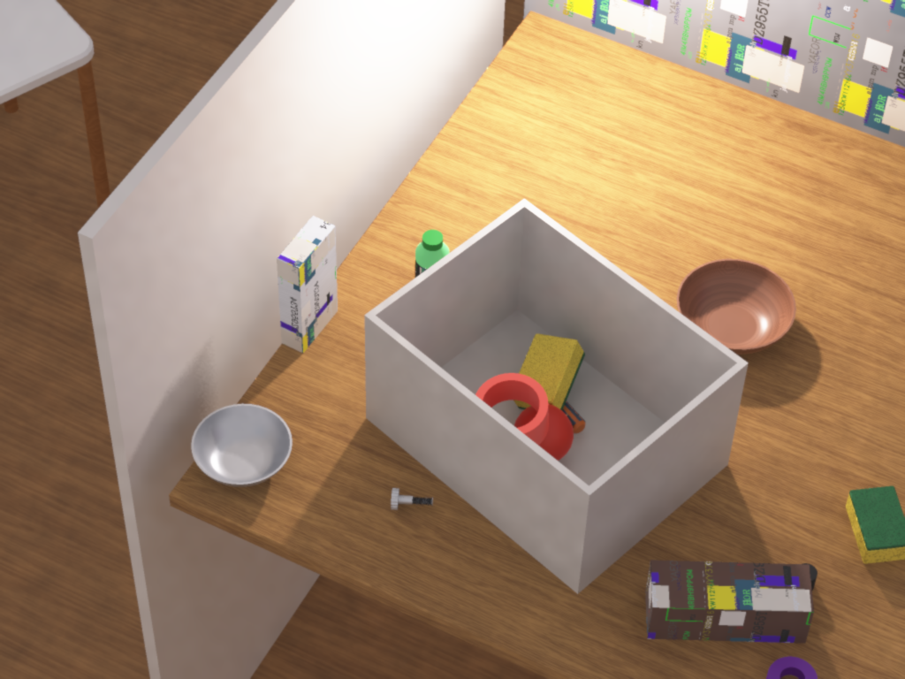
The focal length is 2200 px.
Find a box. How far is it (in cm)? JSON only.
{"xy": [308, 284], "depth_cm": 302.1}
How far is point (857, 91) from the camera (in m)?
3.364
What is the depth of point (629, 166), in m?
3.358
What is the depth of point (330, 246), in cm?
303.6
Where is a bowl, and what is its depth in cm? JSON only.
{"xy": [738, 303], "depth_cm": 318.1}
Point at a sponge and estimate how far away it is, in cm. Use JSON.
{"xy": [877, 523], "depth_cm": 290.0}
